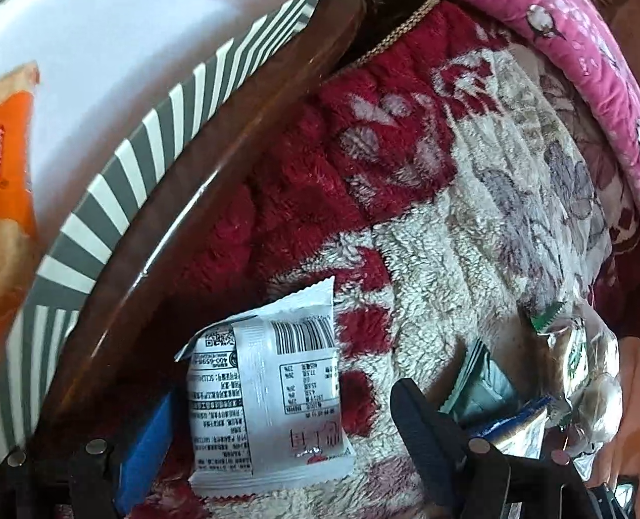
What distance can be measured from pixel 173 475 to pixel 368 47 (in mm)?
310

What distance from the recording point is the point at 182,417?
0.095 meters

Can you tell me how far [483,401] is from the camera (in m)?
0.133

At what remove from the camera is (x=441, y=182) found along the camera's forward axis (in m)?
0.153

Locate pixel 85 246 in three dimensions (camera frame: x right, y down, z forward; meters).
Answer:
(-0.059, -0.005, 0.063)

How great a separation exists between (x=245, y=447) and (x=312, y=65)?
0.584 feet

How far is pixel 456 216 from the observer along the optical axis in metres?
0.154

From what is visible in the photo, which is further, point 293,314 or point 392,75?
point 392,75

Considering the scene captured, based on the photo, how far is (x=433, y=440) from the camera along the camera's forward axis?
7.4 cm

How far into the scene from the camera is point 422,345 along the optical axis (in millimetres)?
135

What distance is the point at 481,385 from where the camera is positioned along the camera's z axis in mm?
135

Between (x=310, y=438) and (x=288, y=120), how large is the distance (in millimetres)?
143

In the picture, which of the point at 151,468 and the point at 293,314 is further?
the point at 293,314

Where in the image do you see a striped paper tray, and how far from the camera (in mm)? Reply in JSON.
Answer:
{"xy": [128, 195], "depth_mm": 75}

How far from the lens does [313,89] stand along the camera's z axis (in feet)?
0.516

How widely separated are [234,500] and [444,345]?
120 millimetres

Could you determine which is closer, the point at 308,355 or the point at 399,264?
the point at 308,355

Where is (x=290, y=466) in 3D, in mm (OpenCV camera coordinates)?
(-9, 72, 90)
